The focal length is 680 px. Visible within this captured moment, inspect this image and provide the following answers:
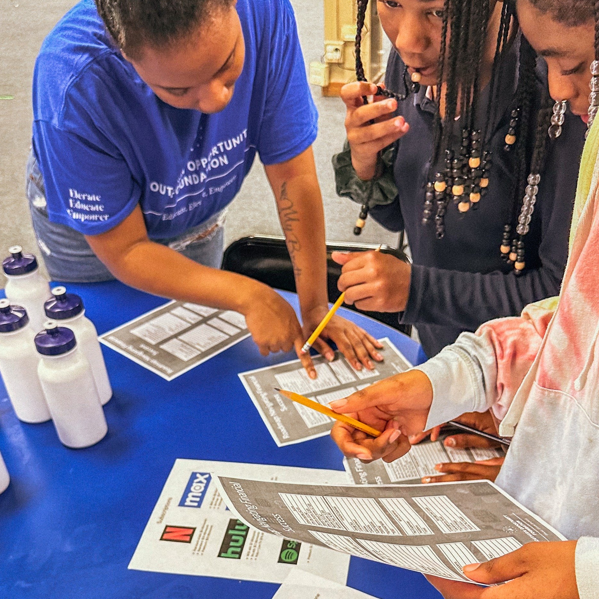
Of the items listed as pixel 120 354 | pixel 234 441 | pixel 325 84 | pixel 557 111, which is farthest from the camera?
pixel 325 84

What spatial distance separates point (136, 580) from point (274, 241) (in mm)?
1175

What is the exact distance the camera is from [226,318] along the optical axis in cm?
149

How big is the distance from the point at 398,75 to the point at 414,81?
7.7 inches

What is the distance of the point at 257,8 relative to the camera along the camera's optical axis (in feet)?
4.28

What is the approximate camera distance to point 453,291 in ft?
4.06

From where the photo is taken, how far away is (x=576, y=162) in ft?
3.37

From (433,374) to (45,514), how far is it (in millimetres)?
620

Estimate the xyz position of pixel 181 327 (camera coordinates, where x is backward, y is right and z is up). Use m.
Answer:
(-1.46, -0.25, -0.06)

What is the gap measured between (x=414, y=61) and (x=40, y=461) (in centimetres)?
89

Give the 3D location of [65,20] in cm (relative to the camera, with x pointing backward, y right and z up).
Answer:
(-124, -43, 51)

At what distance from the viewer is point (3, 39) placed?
490 centimetres

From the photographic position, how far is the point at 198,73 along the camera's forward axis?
1082 mm

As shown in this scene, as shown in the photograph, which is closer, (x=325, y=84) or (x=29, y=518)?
(x=29, y=518)

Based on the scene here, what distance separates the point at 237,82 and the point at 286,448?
2.35 ft

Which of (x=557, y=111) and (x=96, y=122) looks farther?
(x=96, y=122)

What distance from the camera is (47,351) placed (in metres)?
1.04

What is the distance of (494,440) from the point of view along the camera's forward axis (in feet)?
3.69

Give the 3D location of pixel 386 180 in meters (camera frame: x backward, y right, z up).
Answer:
(-1.36, 0.18, 0.24)

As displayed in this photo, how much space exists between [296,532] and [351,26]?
4.02 metres

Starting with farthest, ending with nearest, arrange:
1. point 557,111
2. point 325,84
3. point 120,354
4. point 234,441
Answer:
point 325,84 > point 120,354 > point 234,441 > point 557,111

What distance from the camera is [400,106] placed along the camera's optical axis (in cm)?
132

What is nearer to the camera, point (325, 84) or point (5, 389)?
point (5, 389)
